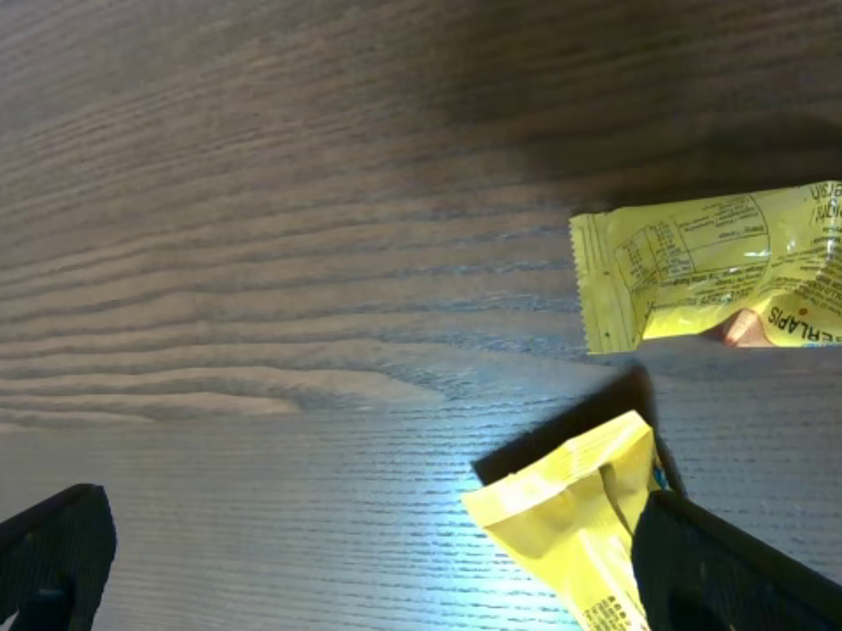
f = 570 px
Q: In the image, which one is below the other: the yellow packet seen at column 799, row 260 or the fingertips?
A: the fingertips
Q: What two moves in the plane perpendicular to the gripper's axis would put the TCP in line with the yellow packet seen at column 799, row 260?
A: right by 0.109 m and up by 0.022 m
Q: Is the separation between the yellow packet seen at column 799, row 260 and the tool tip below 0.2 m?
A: yes
